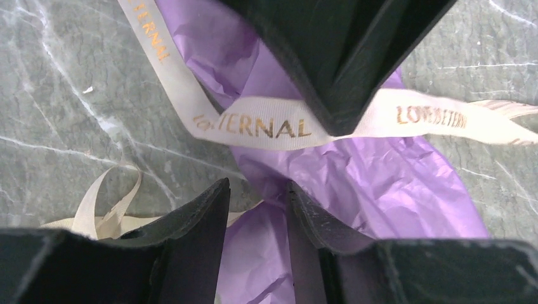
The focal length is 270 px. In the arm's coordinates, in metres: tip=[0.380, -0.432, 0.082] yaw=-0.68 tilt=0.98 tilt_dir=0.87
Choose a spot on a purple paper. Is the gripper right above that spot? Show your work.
Purple paper: at (384, 182)
Where the gripper would land: (257, 185)
Error right in the picture ≈ 0.071 m
Error up in the picture ≈ 0.002 m
Picture right, in the arm's axes = (cos(yaw), sin(yaw)) = (cos(-0.68), sin(-0.68)) = (0.778, -0.629)
Picture up, in the arm's axes = (-sin(yaw), cos(yaw)) = (0.629, 0.778)
Move = error right × picture right + error up × picture up = 0.071 × (0.778, -0.629) + 0.002 × (0.629, 0.778) = (0.056, -0.043) m
Target = tip + move = (0.380, -0.432) + (0.056, -0.043) = (0.436, -0.475) m
Distance to move = √(0.056² + (-0.043)²) = 0.071 m
Lined up (within 0.02 m)? 0.071 ≥ 0.02, so no
